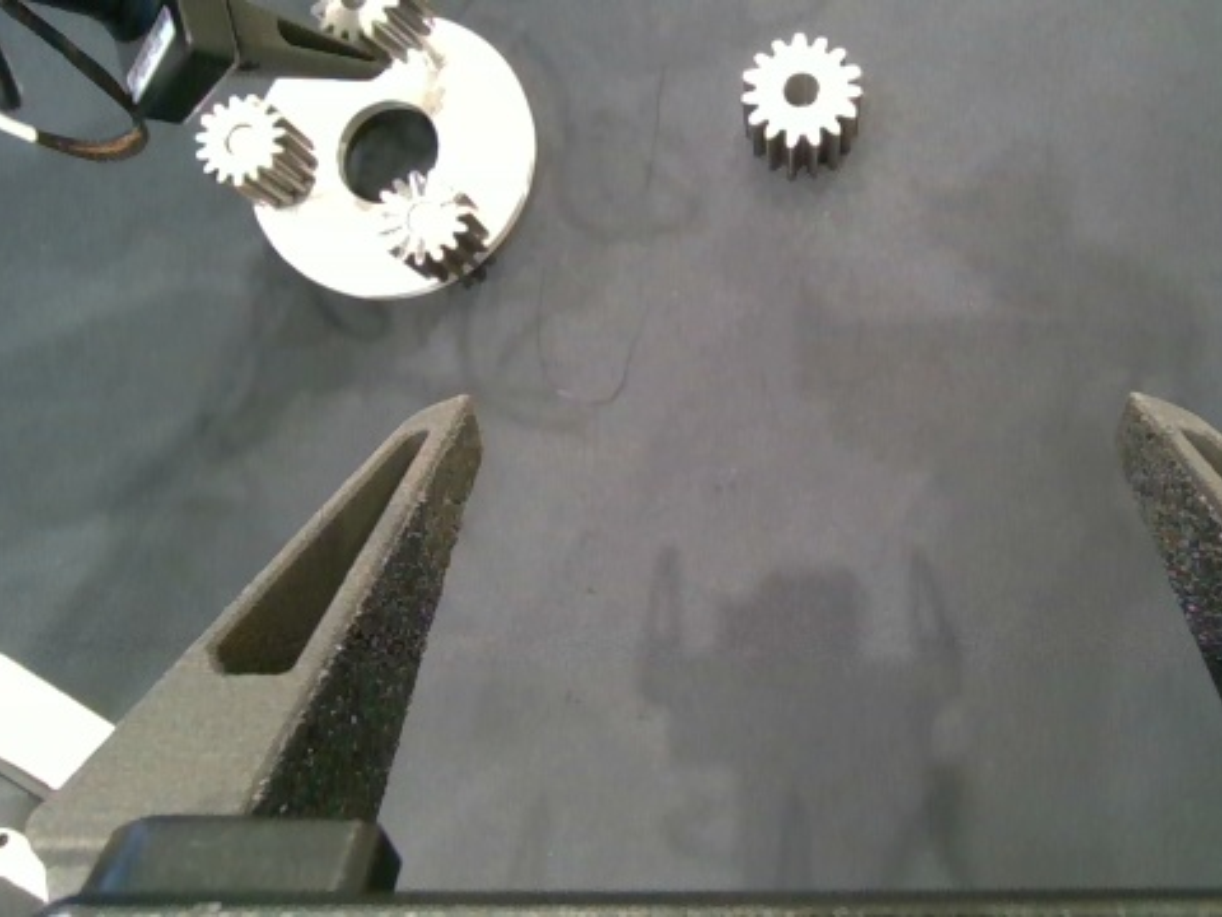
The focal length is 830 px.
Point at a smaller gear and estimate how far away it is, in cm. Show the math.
Position in the image: (255, 151)
Endpoints: (230, 182), (287, 120)
Size in pixels = √((287 − 230)² + (182 − 120)²) = 84 px
Physical size ≈ 3.7 cm
Depth = focal length × physical size ÷ size in pixels = 830 × 3.7 ÷ 84 = 36.6 cm
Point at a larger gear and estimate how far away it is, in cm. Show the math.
Position in the image: (803, 92)
Endpoints: (744, 105), (859, 105)
Size in pixels = 859 − 744 = 115 px
Physical size ≈ 4.8 cm
Depth = focal length × physical size ÷ size in pixels = 830 × 4.8 ÷ 115 = 34.6 cm
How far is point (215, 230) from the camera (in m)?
0.396
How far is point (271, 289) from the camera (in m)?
0.390
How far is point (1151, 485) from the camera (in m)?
0.117
